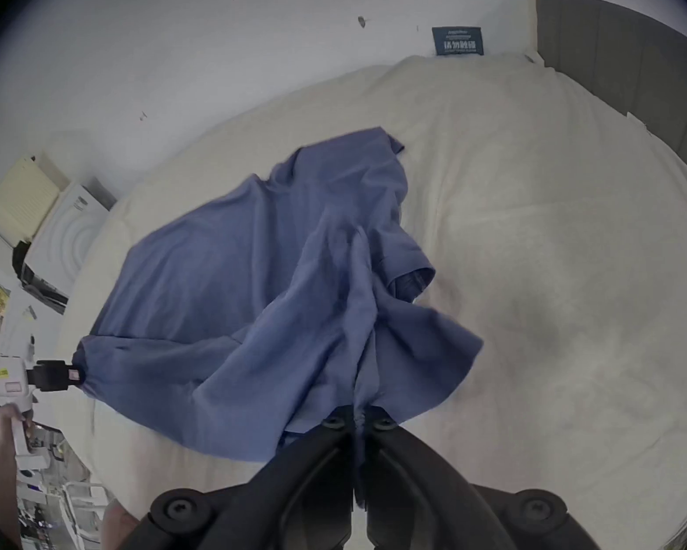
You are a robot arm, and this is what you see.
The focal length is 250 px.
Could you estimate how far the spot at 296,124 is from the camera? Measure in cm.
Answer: The depth is 47.3 centimetres.
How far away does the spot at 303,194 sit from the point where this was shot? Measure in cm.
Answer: Roughly 29.3 centimetres.
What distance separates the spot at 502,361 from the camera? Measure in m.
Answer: Looks like 0.150 metres.
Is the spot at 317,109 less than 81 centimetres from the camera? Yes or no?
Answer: yes
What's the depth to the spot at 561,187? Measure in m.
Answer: Looks like 0.195 metres.
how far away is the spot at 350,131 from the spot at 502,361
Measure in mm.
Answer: 385 millimetres or so.
